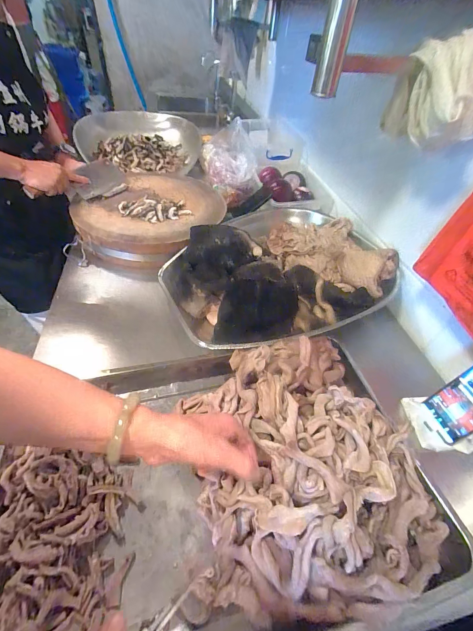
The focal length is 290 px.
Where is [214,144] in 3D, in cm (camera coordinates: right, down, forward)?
(-9.3, -74.7, 121.4)

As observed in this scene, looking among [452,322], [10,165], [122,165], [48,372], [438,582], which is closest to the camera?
[48,372]

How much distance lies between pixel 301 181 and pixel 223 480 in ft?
3.357

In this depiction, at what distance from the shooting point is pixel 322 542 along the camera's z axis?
33.4cm

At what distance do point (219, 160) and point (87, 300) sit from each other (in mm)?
757

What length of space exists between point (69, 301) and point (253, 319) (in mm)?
442

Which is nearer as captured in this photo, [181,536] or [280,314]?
[181,536]

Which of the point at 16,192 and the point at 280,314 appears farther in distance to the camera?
the point at 16,192

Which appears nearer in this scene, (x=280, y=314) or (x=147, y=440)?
(x=147, y=440)

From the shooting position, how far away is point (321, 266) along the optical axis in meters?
0.701

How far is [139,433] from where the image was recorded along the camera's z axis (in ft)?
0.929

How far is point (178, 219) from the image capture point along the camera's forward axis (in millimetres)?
832

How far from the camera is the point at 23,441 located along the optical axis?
0.877 ft

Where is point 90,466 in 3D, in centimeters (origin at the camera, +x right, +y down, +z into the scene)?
(-21.0, 21.5, 43.5)

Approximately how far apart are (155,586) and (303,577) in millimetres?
185

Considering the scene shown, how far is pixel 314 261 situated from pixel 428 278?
255 mm

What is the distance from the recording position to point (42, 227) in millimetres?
797

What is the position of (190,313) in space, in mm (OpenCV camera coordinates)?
(-96, -8, 609)

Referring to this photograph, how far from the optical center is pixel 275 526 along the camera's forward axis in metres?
0.338

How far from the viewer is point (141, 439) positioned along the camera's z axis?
0.283 meters

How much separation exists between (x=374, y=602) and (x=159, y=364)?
16.34 inches

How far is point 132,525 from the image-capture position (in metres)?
0.408

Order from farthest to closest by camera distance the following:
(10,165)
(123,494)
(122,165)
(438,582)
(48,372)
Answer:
(122,165), (10,165), (123,494), (438,582), (48,372)
